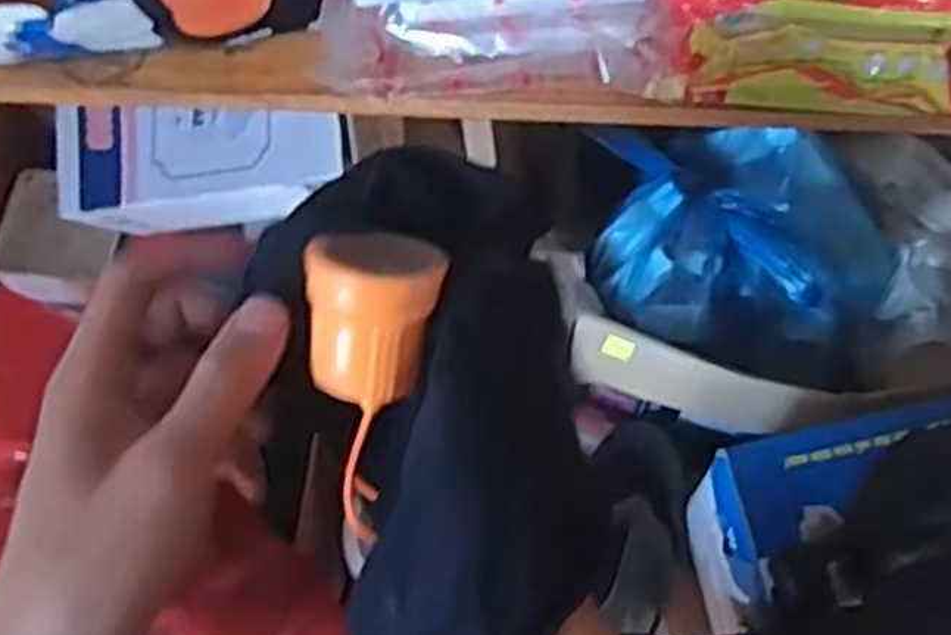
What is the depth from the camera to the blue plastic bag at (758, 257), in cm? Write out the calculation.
Edge pixels: (584, 257), (897, 257)
Real span parallel to the image plane ~ 24.2 cm
Apparent span = 897 - 584 = 313 px
Focal length ~ 1010 px
Distance from the camera = focal length * real span / apparent span = 1010 * 24.2 / 313 = 78.1 cm
